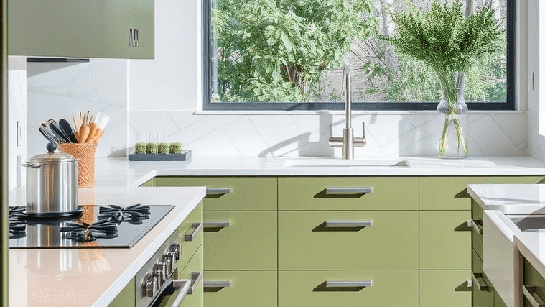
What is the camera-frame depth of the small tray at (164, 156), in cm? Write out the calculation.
Edge pixels: (128, 157), (191, 155)
True span across the line of sight ≈ 30.8 cm
Span in the image = √((191 − 128)² + (157 − 155)²) = 63 px
Focal length ≈ 900 px
Distance = focal length × true span ÷ span in the image = 900 × 30.8 ÷ 63 = 440.0 cm
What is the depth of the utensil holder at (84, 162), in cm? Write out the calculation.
Edge pixels: (79, 143), (79, 188)
True span across the line of sight ≈ 16.6 cm
Span in the image = 188 − 143 = 45 px
Distance = focal length × true span ÷ span in the image = 900 × 16.6 ÷ 45 = 332.0 cm
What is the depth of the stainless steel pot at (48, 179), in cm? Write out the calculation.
Edge pixels: (52, 142), (52, 215)
True span across the line of sight ≈ 21.0 cm
Span in the image = 215 − 142 = 73 px
Distance = focal length × true span ÷ span in the image = 900 × 21.0 ÷ 73 = 258.9 cm
